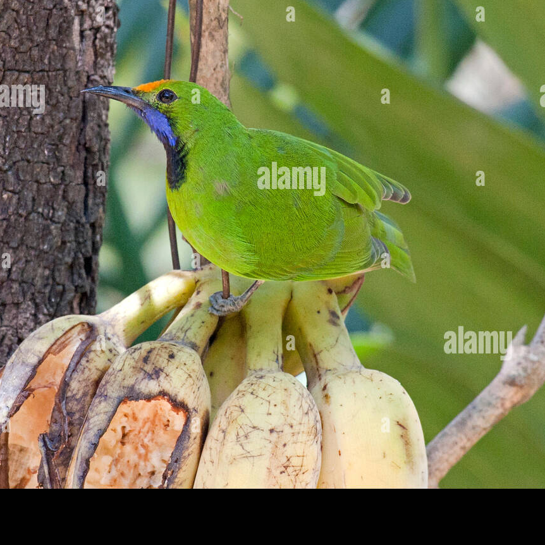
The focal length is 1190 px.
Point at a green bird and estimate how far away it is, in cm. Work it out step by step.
Pixel: (266, 194)
Endpoints: (83, 90), (411, 280)
Size in the image = √((411 - 83)² + (280 - 90)²) = 379 px
Real size ≈ 15.9 cm
Distance = focal length × real size / size in the image = 1190 × 15.9 / 379 = 49.9 cm
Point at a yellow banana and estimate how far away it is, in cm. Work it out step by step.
Pixel: (152, 408)
Endpoints: (109, 487), (216, 270)
Size in the image = √((216 - 109)² + (487 - 270)²) = 242 px
Real size ≈ 9.5 cm
Distance = focal length × real size / size in the image = 1190 × 9.5 / 242 = 46.7 cm
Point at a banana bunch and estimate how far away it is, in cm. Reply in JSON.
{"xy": [198, 397], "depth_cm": 47.3}
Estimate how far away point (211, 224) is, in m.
0.489
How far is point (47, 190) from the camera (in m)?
0.562
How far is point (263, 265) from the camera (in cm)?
49.2
